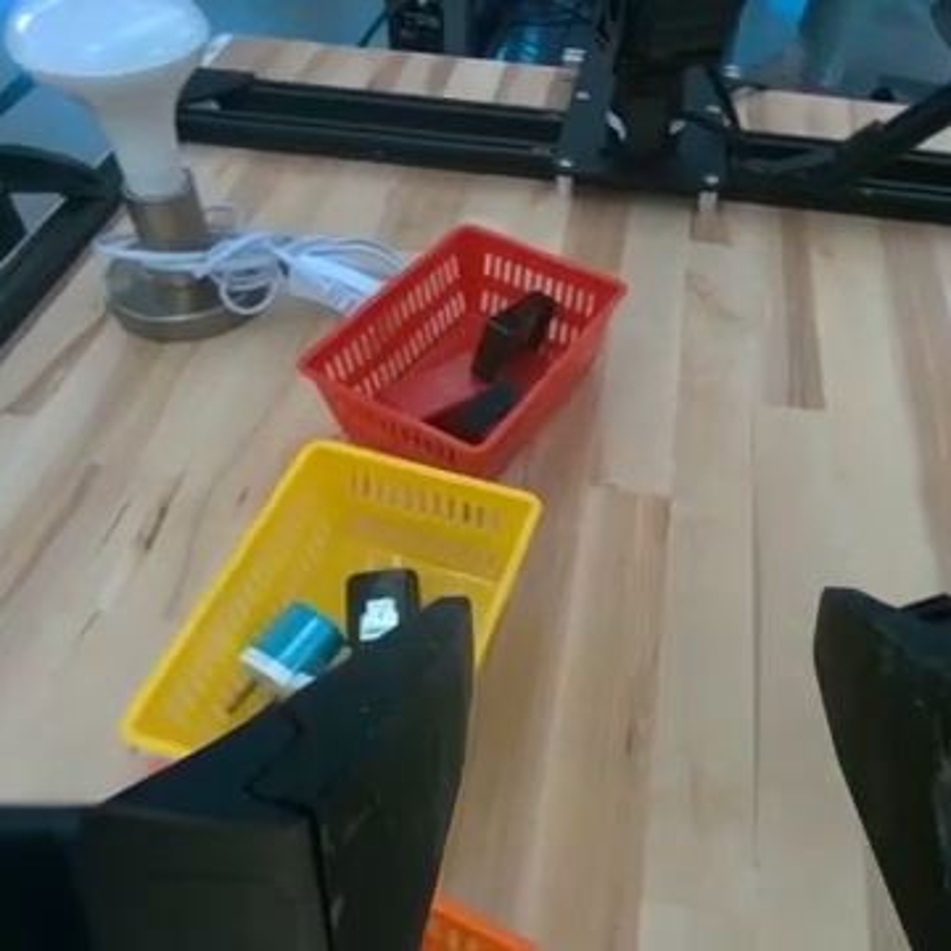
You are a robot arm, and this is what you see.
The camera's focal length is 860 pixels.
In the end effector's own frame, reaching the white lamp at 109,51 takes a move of 23.5 centimeters left, 11.2 centimeters up and 35.4 centimeters forward.
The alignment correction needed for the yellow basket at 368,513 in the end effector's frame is 11.0 centimeters left and 9.7 centimeters down.
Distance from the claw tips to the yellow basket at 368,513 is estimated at 31.8 centimeters.
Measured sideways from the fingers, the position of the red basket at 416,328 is 10.4 centimeters left.
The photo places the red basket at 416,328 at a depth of 49.4 centimeters.
